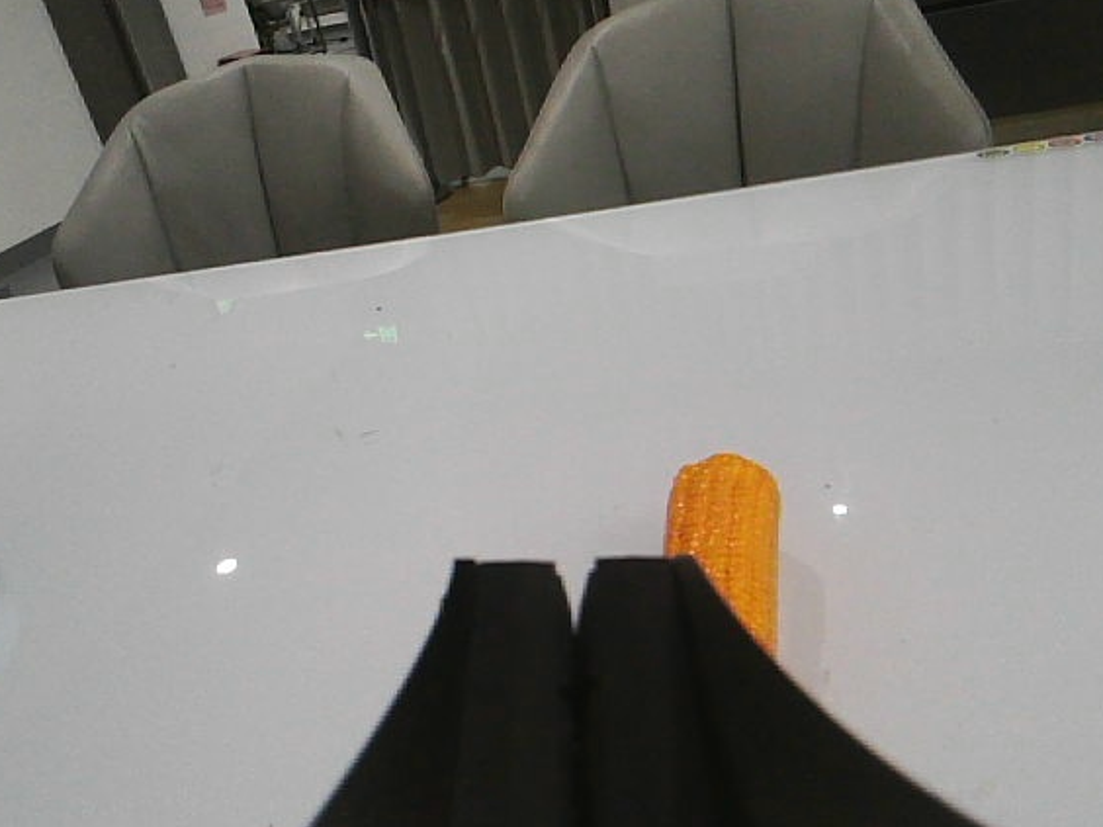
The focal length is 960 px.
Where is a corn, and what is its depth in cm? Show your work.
Position in the image: (728, 540)
Edges: (665, 552), (779, 554)
Span in the image = √((779 - 665)² + (554 - 552)²) = 114 px
Physical span ≈ 4.5 cm
Depth = focal length × physical span / span in the image = 960 × 4.5 / 114 = 37.9 cm
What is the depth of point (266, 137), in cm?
123.6
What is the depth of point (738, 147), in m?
1.03
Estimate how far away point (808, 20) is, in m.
0.97
